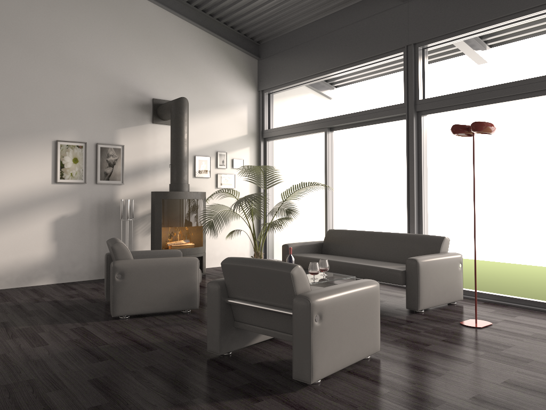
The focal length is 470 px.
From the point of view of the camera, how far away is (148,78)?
23.7 feet

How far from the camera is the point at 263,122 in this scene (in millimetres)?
8421

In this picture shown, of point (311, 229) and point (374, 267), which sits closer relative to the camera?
point (374, 267)

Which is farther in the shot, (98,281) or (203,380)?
(98,281)

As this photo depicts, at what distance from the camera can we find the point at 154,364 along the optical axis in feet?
10.5

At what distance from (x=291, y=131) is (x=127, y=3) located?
3159mm

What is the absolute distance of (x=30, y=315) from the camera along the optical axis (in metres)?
4.56

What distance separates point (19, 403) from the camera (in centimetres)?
258

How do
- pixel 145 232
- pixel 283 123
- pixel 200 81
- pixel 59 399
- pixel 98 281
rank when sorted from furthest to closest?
pixel 283 123 → pixel 200 81 → pixel 145 232 → pixel 98 281 → pixel 59 399

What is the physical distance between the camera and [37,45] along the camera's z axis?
6.26 m

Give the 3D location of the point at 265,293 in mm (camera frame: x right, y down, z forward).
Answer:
(-51, 700, 3087)

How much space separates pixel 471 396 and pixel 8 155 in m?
5.83

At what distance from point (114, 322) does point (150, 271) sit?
0.54m

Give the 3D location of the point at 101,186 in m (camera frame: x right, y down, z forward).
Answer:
(-2.45, 0.00, 6.74)

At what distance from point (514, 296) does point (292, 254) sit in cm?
254

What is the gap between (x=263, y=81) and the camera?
8372mm

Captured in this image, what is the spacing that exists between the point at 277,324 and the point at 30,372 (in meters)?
1.63

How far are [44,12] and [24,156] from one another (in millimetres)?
1964

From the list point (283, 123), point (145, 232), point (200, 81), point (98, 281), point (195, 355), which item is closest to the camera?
point (195, 355)

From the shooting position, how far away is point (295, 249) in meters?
6.19

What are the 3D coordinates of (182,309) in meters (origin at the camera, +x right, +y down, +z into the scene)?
(-0.89, 1.20, 4.62)

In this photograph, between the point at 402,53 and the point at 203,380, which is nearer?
the point at 203,380

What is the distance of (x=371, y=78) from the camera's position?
29.3 ft
